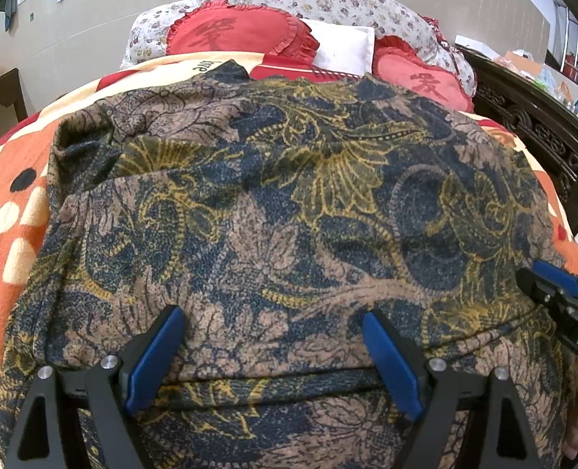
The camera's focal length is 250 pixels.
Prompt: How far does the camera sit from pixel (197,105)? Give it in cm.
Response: 15.8 centimeters

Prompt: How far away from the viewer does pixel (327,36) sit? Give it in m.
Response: 0.532 meters

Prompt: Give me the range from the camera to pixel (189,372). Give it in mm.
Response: 84 millimeters

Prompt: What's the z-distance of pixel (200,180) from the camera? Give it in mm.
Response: 134 millimeters

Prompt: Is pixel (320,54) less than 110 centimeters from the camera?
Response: yes

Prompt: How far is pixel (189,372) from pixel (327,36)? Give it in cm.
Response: 76.6 centimeters

